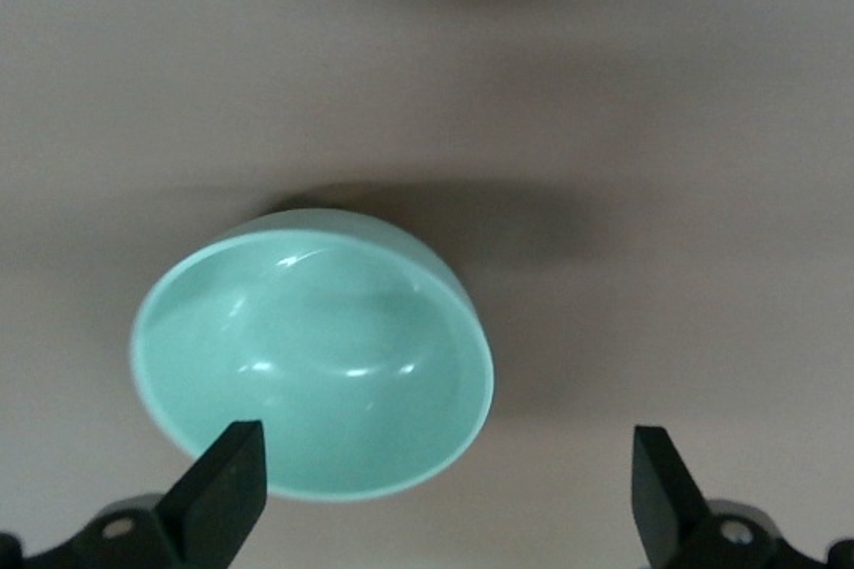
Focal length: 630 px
The lateral offset of the bowl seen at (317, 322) from the gripper fingertips is 7 centimetres to the left.
To be level with the bowl, the gripper must still advance 12 centimetres.
